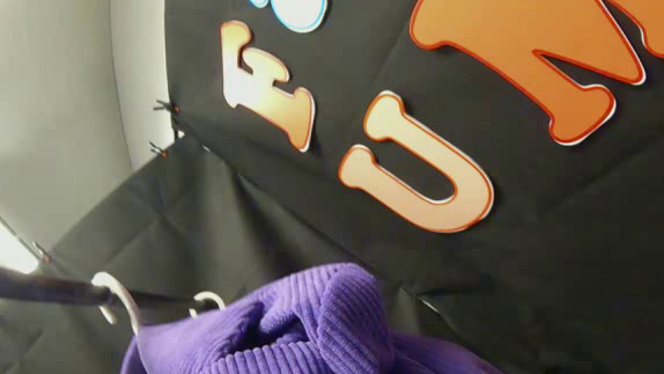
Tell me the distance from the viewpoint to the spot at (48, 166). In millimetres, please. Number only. 1629
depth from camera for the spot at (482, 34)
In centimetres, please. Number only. 46.6
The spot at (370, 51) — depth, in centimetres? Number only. 61.5
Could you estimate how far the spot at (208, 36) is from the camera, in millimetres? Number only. 852
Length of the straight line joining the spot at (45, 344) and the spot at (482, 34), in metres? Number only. 1.503
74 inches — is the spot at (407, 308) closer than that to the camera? Yes.
